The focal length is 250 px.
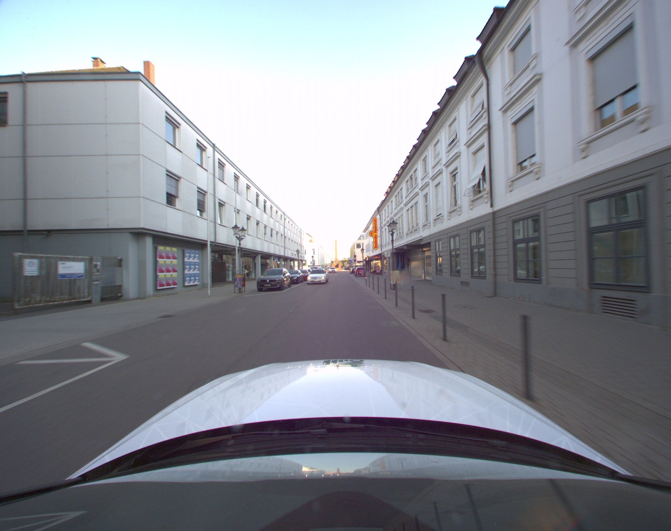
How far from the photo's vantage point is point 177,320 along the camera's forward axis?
7.84 meters

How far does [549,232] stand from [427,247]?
17386mm

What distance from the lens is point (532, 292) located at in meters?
9.20

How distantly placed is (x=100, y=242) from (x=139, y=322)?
28.2 feet

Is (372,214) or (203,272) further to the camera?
(372,214)

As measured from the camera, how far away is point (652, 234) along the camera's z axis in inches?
222

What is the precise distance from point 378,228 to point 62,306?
4061 cm

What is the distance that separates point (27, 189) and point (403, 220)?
2794 cm

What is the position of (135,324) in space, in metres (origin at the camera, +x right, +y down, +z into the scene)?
(-6.22, 1.80, 7.61)

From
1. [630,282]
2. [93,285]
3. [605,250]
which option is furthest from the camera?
[93,285]

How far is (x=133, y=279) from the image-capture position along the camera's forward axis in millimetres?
13359

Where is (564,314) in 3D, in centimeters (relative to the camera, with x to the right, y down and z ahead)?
(623, 137, 697)

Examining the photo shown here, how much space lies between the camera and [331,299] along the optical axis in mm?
11649

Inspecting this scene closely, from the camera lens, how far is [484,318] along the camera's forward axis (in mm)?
7063

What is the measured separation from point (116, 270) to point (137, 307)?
402 cm

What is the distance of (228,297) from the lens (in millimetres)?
14333

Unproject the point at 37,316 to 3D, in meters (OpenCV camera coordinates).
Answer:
(-10.35, 1.77, 8.58)

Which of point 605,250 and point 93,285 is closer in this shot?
point 605,250

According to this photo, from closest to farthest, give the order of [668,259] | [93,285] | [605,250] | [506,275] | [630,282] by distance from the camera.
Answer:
[668,259], [630,282], [605,250], [506,275], [93,285]

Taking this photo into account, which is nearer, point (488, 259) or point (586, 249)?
point (586, 249)

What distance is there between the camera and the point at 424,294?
13266mm

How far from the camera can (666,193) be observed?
5347 millimetres

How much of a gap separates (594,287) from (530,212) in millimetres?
3329
